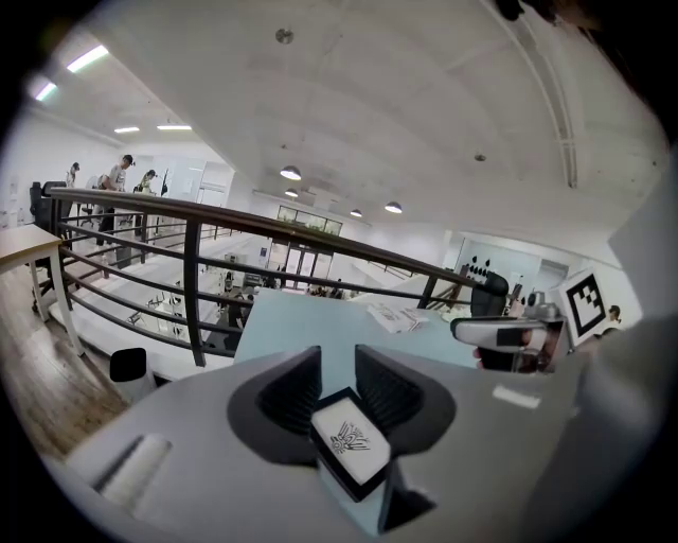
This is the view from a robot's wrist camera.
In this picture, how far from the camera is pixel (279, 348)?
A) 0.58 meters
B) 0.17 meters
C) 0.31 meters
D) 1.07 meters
C
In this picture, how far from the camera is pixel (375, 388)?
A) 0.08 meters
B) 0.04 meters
A
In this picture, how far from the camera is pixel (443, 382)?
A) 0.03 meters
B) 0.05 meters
B
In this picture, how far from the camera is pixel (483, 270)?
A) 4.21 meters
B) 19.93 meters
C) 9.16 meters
A
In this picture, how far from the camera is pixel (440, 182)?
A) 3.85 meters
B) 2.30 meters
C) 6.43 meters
A
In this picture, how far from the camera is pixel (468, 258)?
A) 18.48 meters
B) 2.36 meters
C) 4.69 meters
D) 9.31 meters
C
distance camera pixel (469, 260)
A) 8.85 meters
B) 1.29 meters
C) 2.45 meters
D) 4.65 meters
D
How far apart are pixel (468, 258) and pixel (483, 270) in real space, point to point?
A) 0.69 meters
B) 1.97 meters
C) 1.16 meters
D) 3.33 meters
A
